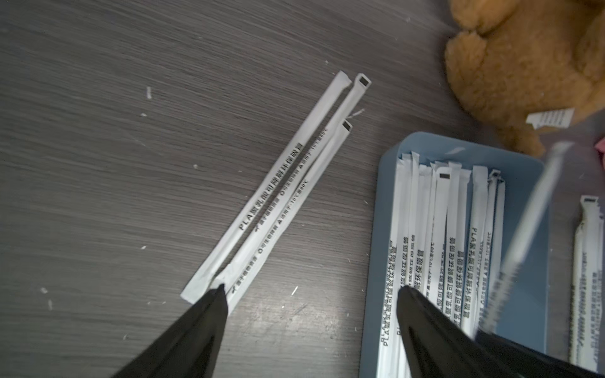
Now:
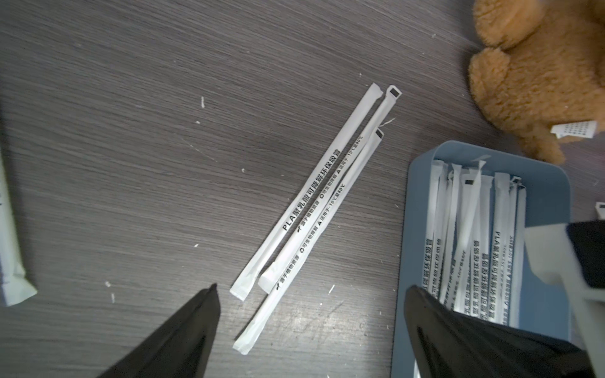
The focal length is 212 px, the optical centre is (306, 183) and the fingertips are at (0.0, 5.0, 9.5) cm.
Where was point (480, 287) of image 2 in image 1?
[454, 286]
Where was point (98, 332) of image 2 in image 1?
[34, 342]
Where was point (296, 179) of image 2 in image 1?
[255, 174]
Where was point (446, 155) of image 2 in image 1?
[417, 147]
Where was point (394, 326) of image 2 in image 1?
[362, 328]
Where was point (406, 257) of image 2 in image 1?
[375, 257]
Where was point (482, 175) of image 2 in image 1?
[460, 169]
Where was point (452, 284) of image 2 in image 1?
[424, 284]
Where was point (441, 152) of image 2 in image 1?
[410, 145]
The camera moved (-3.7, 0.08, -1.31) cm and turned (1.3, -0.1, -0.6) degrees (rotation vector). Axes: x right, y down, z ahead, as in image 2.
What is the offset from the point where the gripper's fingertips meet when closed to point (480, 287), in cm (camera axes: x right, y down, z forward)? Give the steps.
Same point in image 1: (454, 286)
Lens distortion: small
Corrected for the turn = (454, 286) rotated by (-1.3, 0.1, 0.6) degrees = (455, 294)
Shift in x = 455 - 480 = -25 px
Pixels from centre = 455 - 306 = 149 px
Depth = (focal length · move right - pixels from centre · move ahead) / shift = (212 · (-3.7) - 149 · (-1.31)) / (-25) = (-784.4 - (-195.19)) / (-25) = -589.21 / (-25) = 23.6 cm
Right of the camera ≈ 19.3 cm
Down from the camera ≈ 11.0 cm
Offset = (right, down, depth) - fingertips = (19.3, 11.0, 23.6) - (0.0, 5.0, 9.5) = (19.3, 6.0, 14.1) cm
Between the fingers? no
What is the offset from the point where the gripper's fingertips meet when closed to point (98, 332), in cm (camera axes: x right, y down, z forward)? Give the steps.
Same point in image 1: (34, 342)
Lens distortion: small
Corrected for the turn = (34, 342) rotated by (-1.3, 0.1, 0.6) degrees = (29, 346)
Shift in x = 29 - 98 = -69 px
Pixels from centre = 29 - 306 = -277 px
Depth = (focal length · move right - pixels from centre · move ahead) / shift = (212 · (-3.7) - (-277) · (-1.31)) / (-69) = (-784.4 - 362.87) / (-69) = -1147.27 / (-69) = 16.6 cm
Right of the camera ≈ -16.4 cm
Down from the camera ≈ 11.0 cm
Offset = (right, down, depth) - fingertips = (-16.4, 11.0, 16.6) - (0.0, 5.0, 9.5) = (-16.4, 6.0, 7.1) cm
Between the fingers? no
